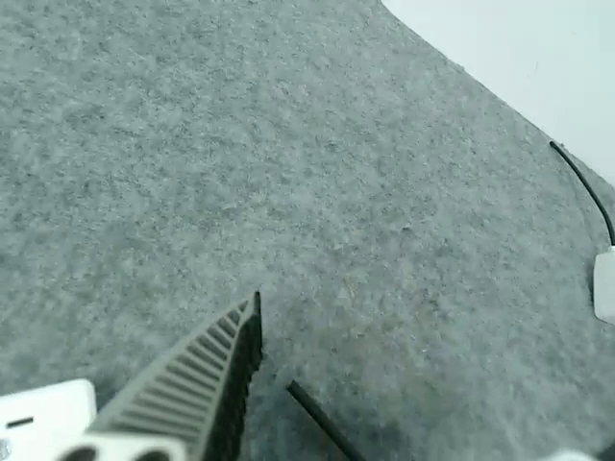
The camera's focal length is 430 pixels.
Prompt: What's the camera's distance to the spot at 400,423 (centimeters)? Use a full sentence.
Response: Looking through the camera, the spot at 400,423 is about 20.0 cm away.

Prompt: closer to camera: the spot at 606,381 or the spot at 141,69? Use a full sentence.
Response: Comparing the spot at 606,381 with the spot at 141,69, the nearer to the camera is the spot at 141,69.

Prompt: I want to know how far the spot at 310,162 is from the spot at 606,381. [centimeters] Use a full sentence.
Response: The Euclidean distance from the spot at 310,162 to the spot at 606,381 measures 23.8 cm.

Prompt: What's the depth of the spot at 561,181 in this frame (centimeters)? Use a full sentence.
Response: Seen from the camera, the spot at 561,181 lies at a depth of 38.8 cm.

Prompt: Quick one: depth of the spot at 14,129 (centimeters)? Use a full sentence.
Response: The camera's distance to the spot at 14,129 comes out to 18.9 cm.

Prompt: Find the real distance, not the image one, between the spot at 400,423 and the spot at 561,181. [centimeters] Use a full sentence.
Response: Measured in 3D, the distance from the spot at 400,423 to the spot at 561,181 is 29.5 cm.

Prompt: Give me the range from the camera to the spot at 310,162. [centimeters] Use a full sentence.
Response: The spot at 310,162 is at a depth of 25.8 cm.

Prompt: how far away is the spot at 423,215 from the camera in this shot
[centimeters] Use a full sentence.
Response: The spot at 423,215 appears at a camera distance of 28.0 cm.

